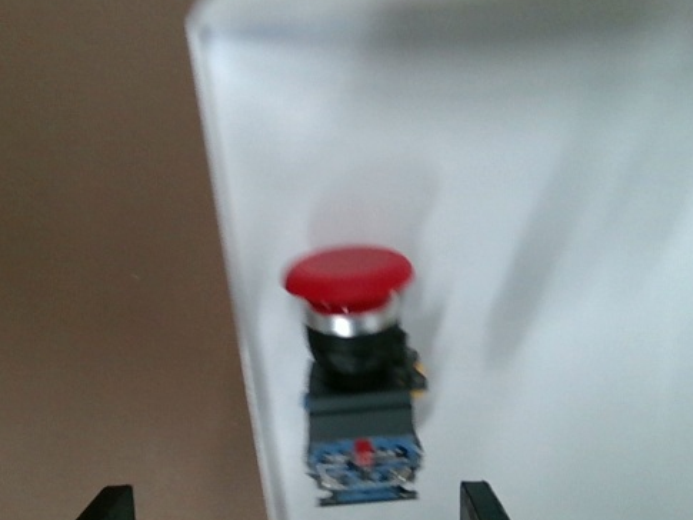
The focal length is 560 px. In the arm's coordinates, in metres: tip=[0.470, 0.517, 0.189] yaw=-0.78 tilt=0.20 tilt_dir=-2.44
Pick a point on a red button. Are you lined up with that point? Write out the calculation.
Red button: pixel (353, 376)
Going straight down, the gripper lands at: (313, 354)
Offset right in the image ~ 0.019 m
Offset up in the image ~ -0.008 m
Image right, in the arm's axes = (cos(yaw), sin(yaw)) = (cos(-0.78), sin(-0.78)) = (0.711, -0.703)
Image up, in the arm's axes = (-sin(yaw), cos(yaw)) = (0.703, 0.711)
Move = offset right * image right + offset up * image up = 0.019 * (0.711, -0.703) + (-0.008) * (0.703, 0.711) = (0.008, -0.019) m
Target = tip + move = (0.470, 0.517) + (0.008, -0.019) = (0.478, 0.498) m
Distance to move = sqrt(0.008**2 + (-0.019)**2) = 0.021 m
Lined up (within 0.02 m)? 0.021 >= 0.02, so no
